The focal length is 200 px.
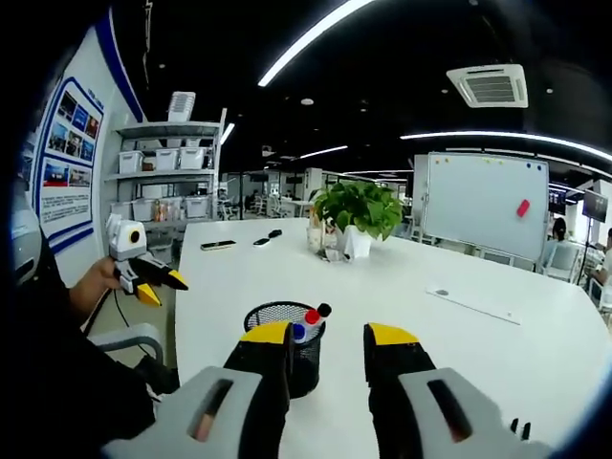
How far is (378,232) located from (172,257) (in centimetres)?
259.6

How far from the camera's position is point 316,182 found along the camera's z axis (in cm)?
573.3

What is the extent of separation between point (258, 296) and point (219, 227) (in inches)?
42.91

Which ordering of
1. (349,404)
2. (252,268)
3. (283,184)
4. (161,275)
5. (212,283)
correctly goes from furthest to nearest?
(283,184) → (252,268) → (212,283) → (161,275) → (349,404)

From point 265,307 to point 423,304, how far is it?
0.37m

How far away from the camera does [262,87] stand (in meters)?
2.53

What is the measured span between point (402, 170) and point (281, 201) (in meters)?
3.61

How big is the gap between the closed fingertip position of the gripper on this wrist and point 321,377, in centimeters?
16.7

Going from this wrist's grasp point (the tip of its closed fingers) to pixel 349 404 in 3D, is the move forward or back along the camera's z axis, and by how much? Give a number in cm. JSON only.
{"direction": "forward", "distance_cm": 4.5}

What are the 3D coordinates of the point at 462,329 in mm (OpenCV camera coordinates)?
(285, 193, 297)

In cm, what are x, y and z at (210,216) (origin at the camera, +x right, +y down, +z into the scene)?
(-128.1, -19.7, 209.9)

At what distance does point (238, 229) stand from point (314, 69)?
2388 millimetres

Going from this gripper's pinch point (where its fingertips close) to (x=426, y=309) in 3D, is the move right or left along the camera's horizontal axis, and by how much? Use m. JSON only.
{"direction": "right", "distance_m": 0.231}

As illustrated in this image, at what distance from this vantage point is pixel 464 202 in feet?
3.46

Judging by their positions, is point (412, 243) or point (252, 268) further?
point (412, 243)

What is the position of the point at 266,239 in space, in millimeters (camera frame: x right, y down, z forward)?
(-265, 30, 958)

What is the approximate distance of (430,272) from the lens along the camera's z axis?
2.078 feet

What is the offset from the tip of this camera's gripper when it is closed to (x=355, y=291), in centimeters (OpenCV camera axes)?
(7.7, 9.2, 36.8)

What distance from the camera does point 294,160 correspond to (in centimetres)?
570.0

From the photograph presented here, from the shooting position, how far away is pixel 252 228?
1336 mm

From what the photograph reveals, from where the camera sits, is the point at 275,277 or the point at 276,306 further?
the point at 275,277

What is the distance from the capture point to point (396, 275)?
23.71 inches

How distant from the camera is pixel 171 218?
1860 mm

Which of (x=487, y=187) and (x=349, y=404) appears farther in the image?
(x=487, y=187)

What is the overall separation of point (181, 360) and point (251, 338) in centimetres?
25.9

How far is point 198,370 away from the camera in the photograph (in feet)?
0.63

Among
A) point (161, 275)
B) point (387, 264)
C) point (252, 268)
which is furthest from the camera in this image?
point (387, 264)
